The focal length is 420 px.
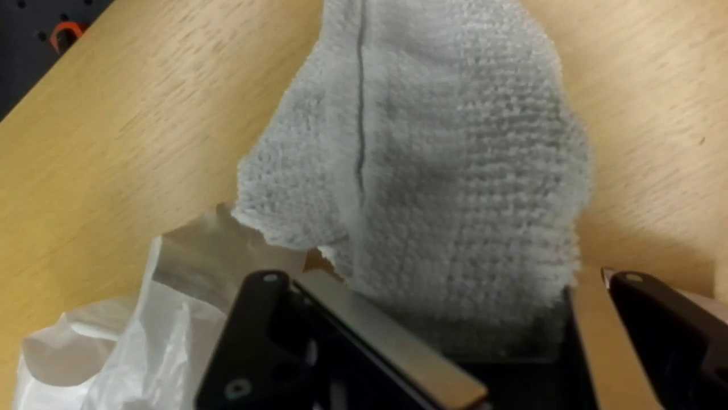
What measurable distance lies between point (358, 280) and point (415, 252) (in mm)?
17

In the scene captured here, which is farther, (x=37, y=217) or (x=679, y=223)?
(x=37, y=217)

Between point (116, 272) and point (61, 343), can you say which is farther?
point (116, 272)

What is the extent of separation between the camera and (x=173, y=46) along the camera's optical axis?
8.73 inches

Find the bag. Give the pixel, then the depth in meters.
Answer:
(159,342), 0.164 meters

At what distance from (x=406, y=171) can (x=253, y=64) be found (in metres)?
0.144

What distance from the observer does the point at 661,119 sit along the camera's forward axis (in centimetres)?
18.7

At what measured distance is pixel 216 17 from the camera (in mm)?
213

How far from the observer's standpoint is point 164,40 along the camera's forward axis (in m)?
0.222

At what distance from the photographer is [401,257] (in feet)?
0.346

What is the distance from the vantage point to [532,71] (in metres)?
0.109

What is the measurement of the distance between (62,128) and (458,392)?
0.281 metres

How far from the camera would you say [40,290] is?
11.95 inches

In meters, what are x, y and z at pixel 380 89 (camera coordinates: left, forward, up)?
(-0.004, 0.111, 0.031)

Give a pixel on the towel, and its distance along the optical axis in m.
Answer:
(443, 159), 0.107 m

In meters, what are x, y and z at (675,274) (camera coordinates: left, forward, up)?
(-0.156, 0.210, -0.034)

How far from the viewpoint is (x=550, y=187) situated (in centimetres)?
10.2

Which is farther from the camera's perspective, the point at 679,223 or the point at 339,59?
the point at 679,223

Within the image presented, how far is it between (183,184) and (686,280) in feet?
0.909
